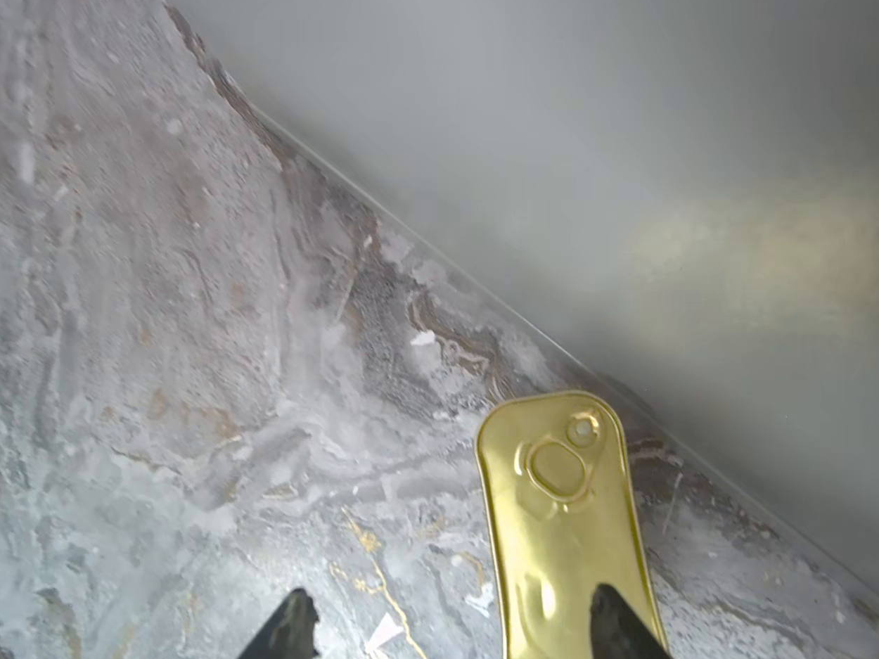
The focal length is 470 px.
### What's the spacing between the jaw tips and the gold tin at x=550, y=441, in centimetres? A rough figure will do. Just the number.
9

